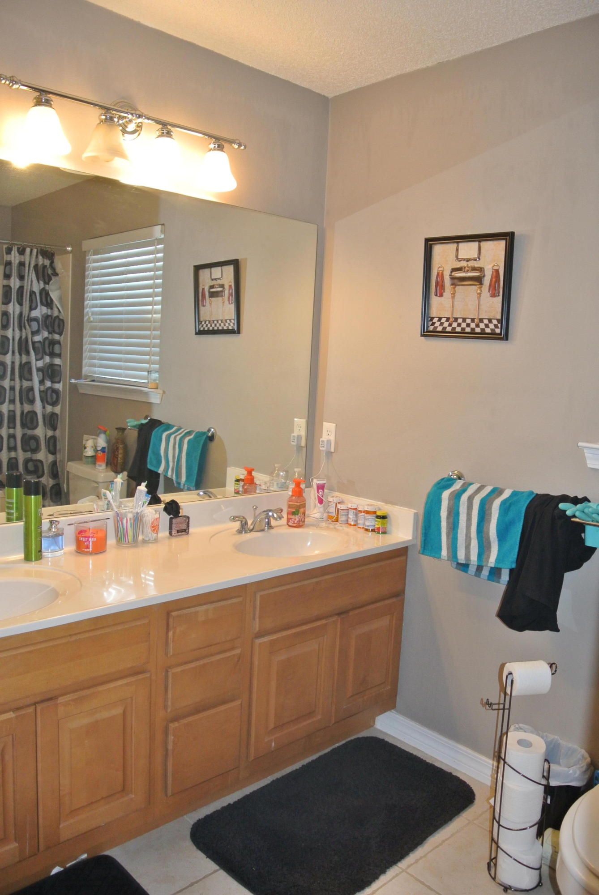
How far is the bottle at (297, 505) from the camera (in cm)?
266.9
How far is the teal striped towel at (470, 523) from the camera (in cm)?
227.0
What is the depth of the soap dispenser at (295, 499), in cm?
266.9
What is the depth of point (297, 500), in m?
2.636
